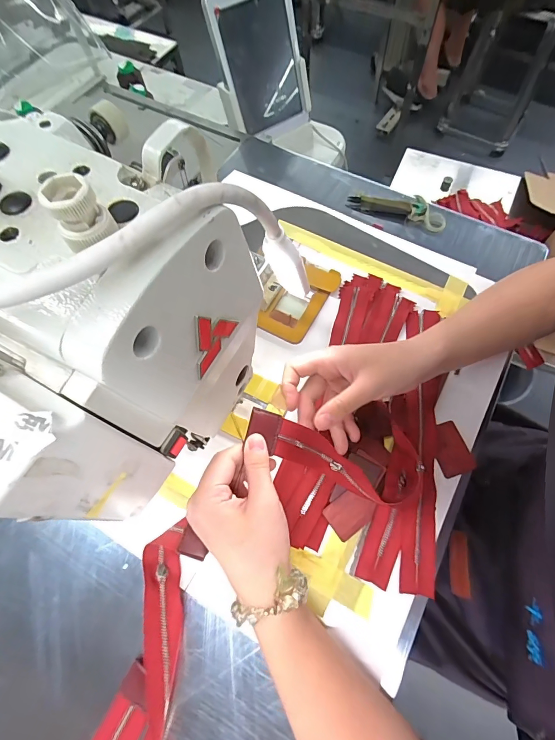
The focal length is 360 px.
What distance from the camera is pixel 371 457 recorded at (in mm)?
354

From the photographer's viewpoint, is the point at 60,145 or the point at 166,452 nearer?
the point at 60,145

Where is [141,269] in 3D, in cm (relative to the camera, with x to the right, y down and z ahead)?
(-5.2, -3.9, 14.4)

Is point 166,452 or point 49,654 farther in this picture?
point 49,654

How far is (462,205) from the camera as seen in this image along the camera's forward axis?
2.452 feet

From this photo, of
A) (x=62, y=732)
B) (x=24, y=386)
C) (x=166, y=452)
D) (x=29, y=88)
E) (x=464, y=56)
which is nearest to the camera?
(x=24, y=386)

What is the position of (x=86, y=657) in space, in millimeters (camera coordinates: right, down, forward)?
(-161, 244, 314)

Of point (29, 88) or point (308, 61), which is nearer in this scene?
point (29, 88)

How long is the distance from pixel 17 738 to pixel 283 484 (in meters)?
0.28

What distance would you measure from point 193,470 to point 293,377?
0.471 ft

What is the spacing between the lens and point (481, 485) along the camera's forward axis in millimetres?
449

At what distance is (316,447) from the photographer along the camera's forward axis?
32.0 cm

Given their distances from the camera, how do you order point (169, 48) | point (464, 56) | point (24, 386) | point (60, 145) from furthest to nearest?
point (464, 56)
point (169, 48)
point (60, 145)
point (24, 386)

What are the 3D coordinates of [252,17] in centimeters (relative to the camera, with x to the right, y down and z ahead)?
(-3.7, -55.9, 58.0)

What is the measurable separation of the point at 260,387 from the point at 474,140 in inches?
83.09

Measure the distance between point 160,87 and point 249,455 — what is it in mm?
988

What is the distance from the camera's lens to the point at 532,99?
1.77 m

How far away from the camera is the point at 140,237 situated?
133mm

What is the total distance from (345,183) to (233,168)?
0.542 ft

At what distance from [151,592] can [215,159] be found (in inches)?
23.66

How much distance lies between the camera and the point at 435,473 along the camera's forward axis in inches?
14.00

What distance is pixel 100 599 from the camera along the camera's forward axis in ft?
1.07

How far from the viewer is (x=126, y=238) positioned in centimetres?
13.1
